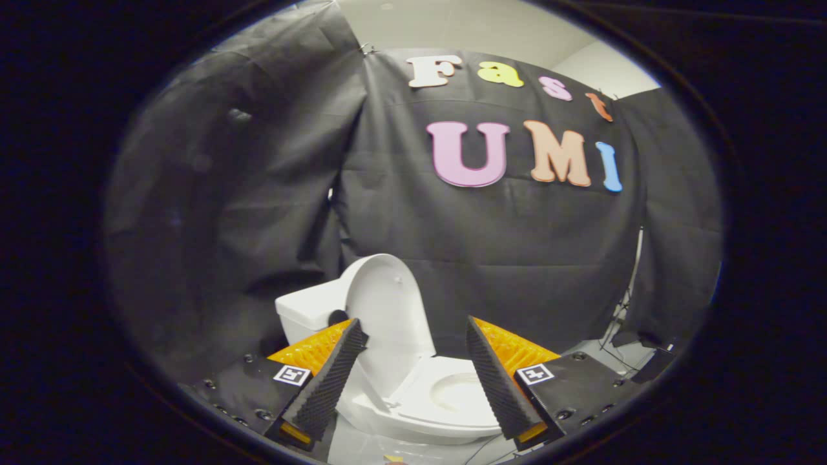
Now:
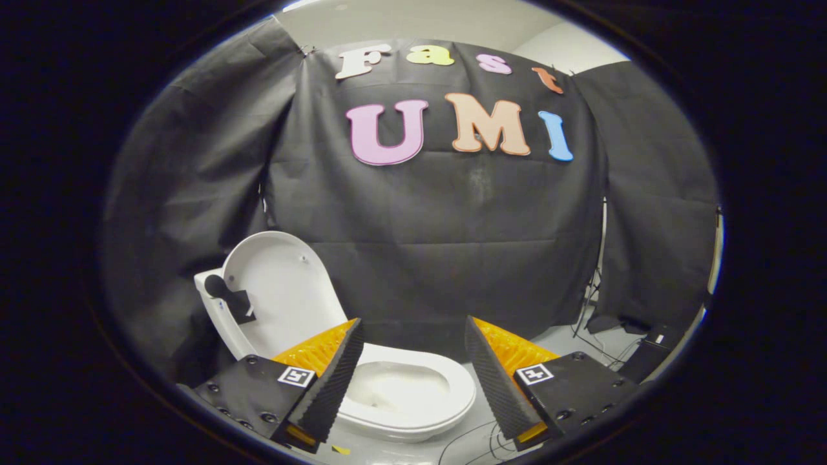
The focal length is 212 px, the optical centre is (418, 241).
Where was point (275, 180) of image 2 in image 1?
[349, 189]
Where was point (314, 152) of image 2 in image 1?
[392, 164]
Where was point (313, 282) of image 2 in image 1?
[405, 304]
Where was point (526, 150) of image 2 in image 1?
[587, 181]
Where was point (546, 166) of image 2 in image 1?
[601, 196]
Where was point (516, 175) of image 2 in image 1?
[578, 205]
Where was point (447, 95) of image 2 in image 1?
[525, 122]
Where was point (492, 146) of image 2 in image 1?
[562, 177]
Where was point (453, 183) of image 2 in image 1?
[529, 210]
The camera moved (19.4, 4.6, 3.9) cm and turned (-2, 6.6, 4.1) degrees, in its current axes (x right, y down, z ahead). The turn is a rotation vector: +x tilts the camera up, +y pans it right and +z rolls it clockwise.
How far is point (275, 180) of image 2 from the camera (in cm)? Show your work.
Match in image 1: (349, 189)
Lens distortion: too large to triangulate
Estimated depth ~ 65.7 cm
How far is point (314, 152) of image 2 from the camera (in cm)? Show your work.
Match in image 1: (392, 164)
Lens distortion: too large to triangulate
Estimated depth ~ 68.0 cm
